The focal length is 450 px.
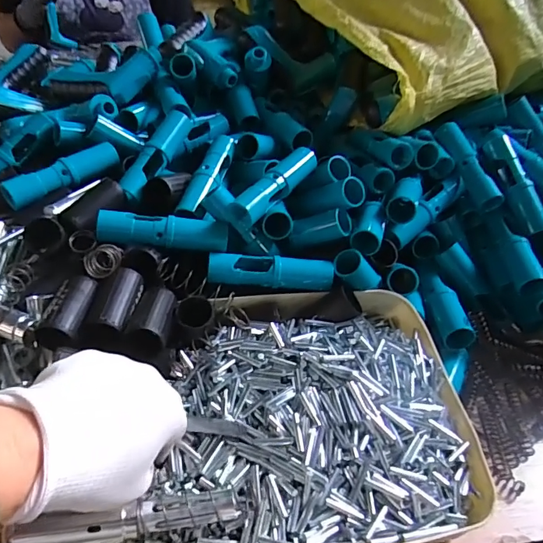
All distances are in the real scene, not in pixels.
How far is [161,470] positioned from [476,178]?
43.0 centimetres

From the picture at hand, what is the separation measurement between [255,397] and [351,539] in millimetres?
116

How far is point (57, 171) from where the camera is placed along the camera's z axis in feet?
1.508

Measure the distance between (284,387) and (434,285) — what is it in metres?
0.217

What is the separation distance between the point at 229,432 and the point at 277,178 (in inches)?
9.57

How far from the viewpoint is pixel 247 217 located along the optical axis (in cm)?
41.6

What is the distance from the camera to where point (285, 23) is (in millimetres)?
664

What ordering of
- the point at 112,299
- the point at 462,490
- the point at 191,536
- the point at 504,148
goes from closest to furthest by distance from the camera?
1. the point at 191,536
2. the point at 462,490
3. the point at 112,299
4. the point at 504,148

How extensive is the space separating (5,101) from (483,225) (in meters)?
0.572

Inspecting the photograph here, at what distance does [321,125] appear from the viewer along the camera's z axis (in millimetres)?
585

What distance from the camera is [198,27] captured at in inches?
24.79

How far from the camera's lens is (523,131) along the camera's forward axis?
0.569 meters

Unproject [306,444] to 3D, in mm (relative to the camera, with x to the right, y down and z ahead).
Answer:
(25, 122, 318)

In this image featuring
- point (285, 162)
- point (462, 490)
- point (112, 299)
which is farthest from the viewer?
point (285, 162)

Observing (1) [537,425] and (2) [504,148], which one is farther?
(2) [504,148]

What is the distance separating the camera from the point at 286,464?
31.0cm

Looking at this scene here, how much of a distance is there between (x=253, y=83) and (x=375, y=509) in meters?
0.508

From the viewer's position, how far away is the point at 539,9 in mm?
560

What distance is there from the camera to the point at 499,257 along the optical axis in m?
0.479

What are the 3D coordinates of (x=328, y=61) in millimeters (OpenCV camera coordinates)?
(78, -289, 619)

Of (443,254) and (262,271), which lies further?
(443,254)

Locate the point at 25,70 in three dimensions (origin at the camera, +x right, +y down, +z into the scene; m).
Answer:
(-0.359, -0.294, 0.656)

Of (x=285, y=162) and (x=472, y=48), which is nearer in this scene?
(x=285, y=162)
